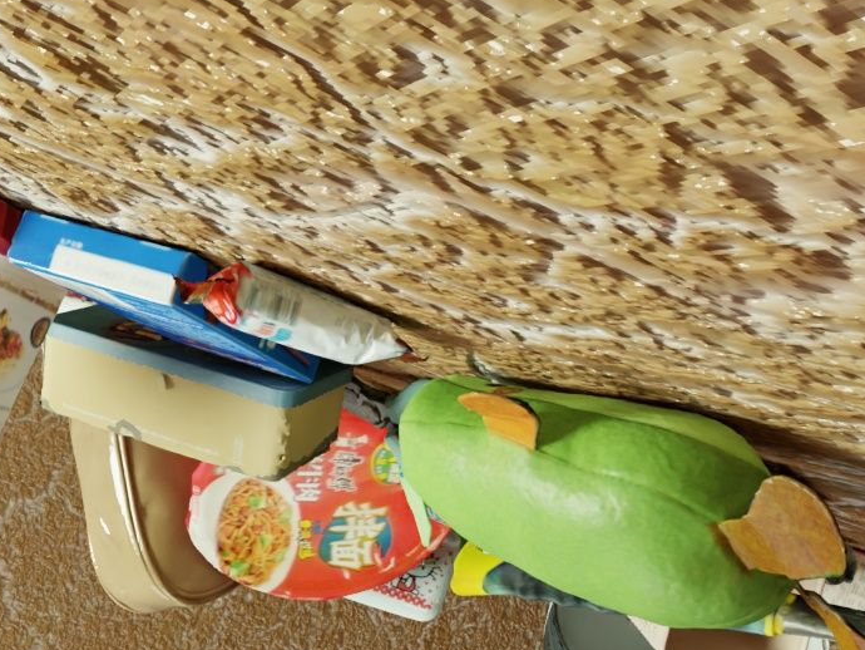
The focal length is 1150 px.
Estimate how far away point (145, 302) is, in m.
0.536
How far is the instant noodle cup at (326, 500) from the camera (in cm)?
82.4
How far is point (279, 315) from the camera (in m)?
0.453
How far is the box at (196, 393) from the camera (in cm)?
66.6
